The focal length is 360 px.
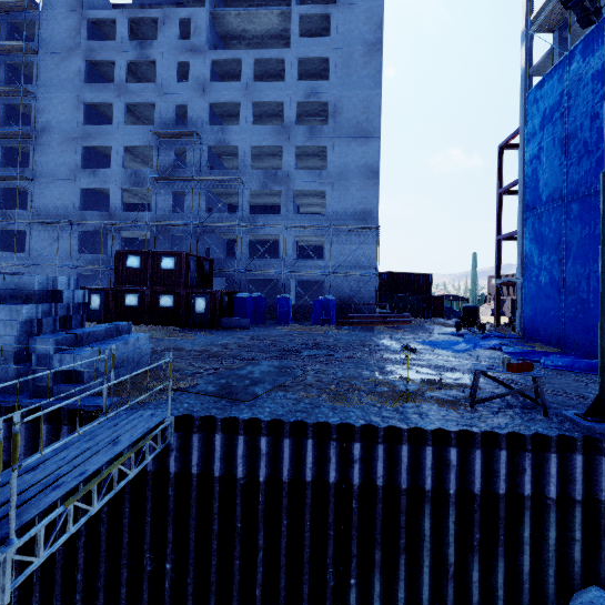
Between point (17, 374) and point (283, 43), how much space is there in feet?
129

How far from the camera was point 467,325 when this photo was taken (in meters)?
25.7

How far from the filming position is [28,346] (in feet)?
31.1

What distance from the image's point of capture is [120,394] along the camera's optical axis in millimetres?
9405

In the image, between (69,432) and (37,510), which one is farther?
(69,432)

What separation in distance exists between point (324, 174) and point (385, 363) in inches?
858

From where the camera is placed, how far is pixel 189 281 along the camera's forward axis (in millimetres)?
25133

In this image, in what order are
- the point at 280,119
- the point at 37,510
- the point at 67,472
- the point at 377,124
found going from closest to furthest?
1. the point at 37,510
2. the point at 67,472
3. the point at 377,124
4. the point at 280,119

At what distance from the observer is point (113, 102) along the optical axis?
32345 millimetres

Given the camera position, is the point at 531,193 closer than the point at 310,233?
Yes

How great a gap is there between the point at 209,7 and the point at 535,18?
90.3 ft

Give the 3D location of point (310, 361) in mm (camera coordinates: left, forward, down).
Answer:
(-321, 14560, 2353)

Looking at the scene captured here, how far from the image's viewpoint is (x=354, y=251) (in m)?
31.1

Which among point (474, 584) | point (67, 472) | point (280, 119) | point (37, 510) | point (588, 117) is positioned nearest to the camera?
point (37, 510)

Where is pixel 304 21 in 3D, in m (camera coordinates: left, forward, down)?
(-0.21, 32.23, -26.66)

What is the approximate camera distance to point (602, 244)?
26.1ft

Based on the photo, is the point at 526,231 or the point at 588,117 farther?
the point at 526,231

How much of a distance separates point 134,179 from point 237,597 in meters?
33.3

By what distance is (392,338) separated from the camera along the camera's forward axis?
22236 millimetres

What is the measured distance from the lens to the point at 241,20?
106ft

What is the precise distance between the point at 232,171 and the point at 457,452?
29990mm

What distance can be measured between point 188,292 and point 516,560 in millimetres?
21489

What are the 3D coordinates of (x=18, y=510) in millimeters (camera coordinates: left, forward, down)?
(3541, 4634, 2574)
